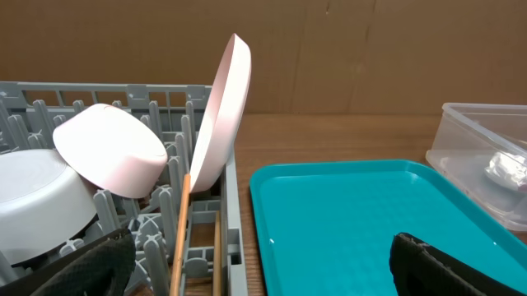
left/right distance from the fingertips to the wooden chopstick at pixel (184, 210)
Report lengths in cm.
left 7.7

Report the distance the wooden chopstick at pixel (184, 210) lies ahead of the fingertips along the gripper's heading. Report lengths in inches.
5.3

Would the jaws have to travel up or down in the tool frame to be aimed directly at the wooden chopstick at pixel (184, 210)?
down

